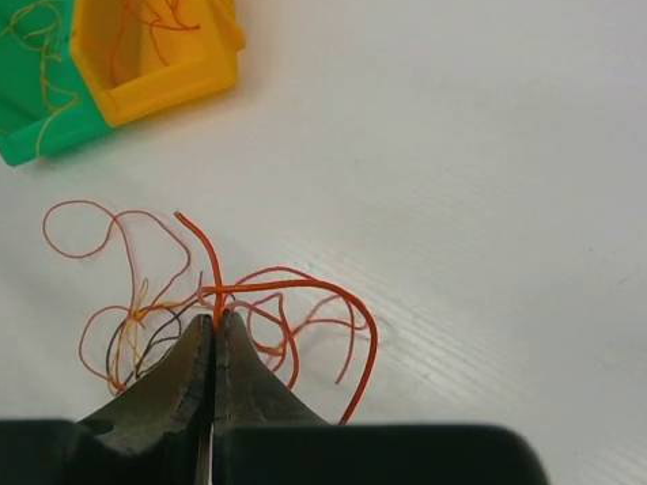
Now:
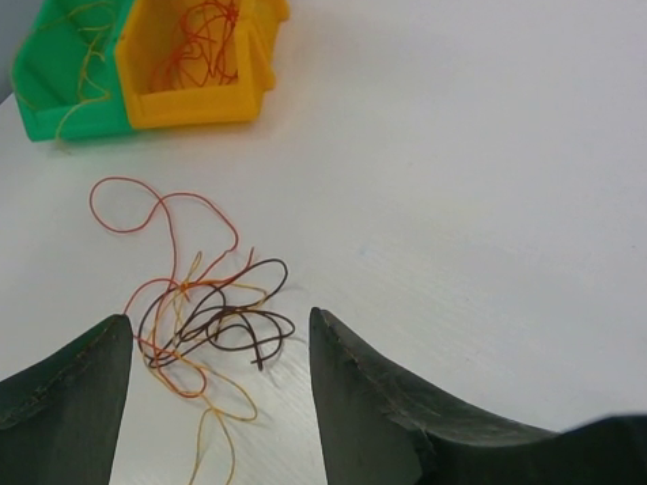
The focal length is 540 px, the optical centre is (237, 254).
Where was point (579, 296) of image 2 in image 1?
[529, 305]
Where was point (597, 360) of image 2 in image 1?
[545, 377]
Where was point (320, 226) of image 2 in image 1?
[266, 237]
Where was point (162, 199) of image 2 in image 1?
[116, 217]
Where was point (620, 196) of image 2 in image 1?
[575, 183]
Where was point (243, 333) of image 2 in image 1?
hidden
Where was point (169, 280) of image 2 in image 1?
[124, 307]
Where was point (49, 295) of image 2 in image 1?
[25, 325]
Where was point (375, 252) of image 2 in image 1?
[321, 264]
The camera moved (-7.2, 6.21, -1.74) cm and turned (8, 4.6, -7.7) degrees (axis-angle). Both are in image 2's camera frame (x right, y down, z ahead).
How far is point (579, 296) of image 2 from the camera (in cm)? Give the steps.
Same point in image 1: (529, 305)
Lens distortion: small
Without the rotation = (529, 305) rotated by (-8, -4.6, 7.7) degrees = (468, 415)
Disparity in y = 415 - 296 = 119 px
Pixels from centre = 415 - 254 = 161 px
Depth = (focal length * move down - pixels from centre * move ahead) / disparity = (540 * 6.21 - 161 * (-1.74)) / 119 = (3353.4 - (-280.14)) / 119 = 3633.54 / 119 = 30.5 cm
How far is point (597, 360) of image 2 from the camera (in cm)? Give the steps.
Same point in image 1: (545, 377)
Lens distortion: small
Without the rotation = (545, 377) rotated by (-8, -4.6, 7.7) degrees = (479, 491)
Disparity in y = 491 - 360 = 131 px
Pixels from centre = 491 - 254 = 237 px
Depth = (focal length * move down - pixels from centre * move ahead) / disparity = (540 * 6.21 - 237 * (-1.74)) / 131 = (3353.4 - (-412.38)) / 131 = 3765.78 / 131 = 28.7 cm
